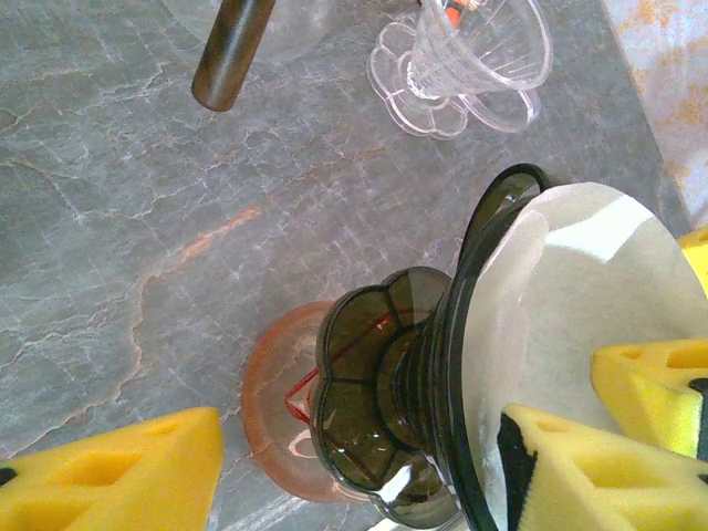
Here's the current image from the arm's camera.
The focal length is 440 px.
(1) what depth is the point at (137, 128) at
(in cm) Reply in plain English.
Solution: Roughly 23.1 centimetres.
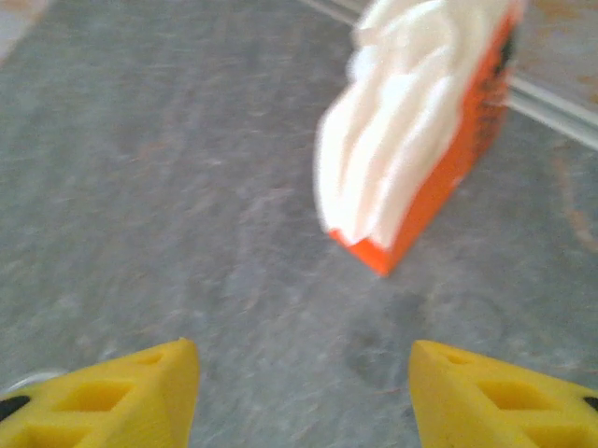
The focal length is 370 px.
(2) what depth is the point at (383, 306) at
(in cm) Reply in plain English.
Solution: Roughly 25.7 centimetres.
